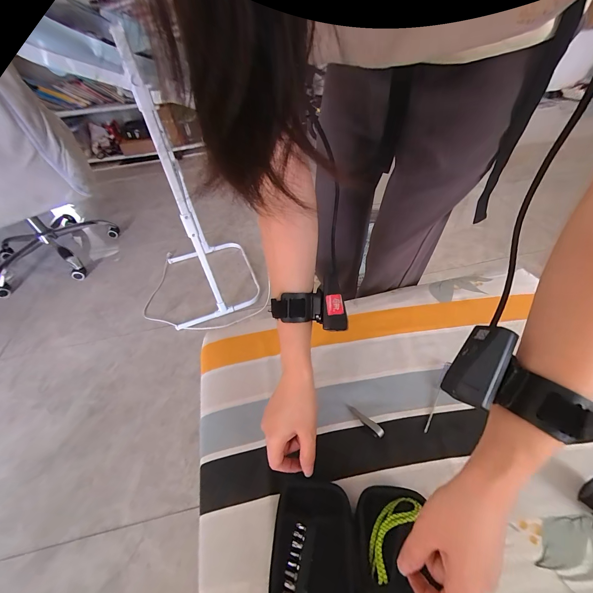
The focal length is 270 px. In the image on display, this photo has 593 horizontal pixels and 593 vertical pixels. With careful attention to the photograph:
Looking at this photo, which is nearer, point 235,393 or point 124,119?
point 235,393

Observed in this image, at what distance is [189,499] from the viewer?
0.68m

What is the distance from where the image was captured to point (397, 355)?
46.9 centimetres

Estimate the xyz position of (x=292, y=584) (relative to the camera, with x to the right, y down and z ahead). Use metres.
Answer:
(-0.004, 0.305, 0.286)

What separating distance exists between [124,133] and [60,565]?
231.2 centimetres

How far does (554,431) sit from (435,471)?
20.6 cm

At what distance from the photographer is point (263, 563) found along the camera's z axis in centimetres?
29.9

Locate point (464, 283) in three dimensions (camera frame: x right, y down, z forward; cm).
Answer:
(35.8, -2.7, 57.6)

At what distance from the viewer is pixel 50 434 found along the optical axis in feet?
2.48

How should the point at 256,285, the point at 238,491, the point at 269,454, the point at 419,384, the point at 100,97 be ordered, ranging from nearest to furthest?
the point at 269,454, the point at 238,491, the point at 419,384, the point at 256,285, the point at 100,97

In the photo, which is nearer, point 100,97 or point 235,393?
point 235,393

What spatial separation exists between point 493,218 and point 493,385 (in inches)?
51.46

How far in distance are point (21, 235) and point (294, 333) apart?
1387 millimetres

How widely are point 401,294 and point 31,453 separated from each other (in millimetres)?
1027

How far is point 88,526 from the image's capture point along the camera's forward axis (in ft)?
2.06

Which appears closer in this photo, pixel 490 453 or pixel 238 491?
pixel 490 453

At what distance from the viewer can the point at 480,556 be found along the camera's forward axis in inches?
7.90

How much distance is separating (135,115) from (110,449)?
7.385 feet

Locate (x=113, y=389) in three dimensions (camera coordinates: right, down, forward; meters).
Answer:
(-0.569, 0.290, 0.842)

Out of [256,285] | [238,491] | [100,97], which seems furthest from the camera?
[100,97]

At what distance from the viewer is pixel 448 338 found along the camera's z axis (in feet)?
1.58

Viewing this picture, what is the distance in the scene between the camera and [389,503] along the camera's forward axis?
325 mm

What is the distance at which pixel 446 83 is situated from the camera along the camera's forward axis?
0.37 m
